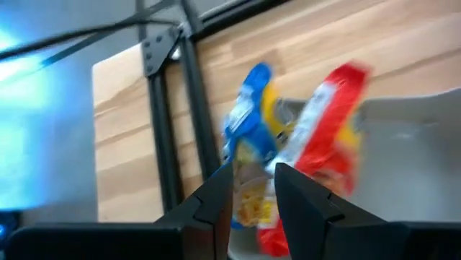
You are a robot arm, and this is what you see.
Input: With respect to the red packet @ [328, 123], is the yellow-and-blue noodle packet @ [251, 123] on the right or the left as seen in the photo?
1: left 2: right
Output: 1
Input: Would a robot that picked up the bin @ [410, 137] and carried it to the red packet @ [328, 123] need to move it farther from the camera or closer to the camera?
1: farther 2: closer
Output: 2
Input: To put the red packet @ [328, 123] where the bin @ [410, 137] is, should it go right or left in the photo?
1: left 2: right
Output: 2
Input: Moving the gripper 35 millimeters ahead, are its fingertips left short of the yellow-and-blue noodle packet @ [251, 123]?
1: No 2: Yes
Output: 2
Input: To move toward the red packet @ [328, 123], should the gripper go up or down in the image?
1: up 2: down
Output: 1
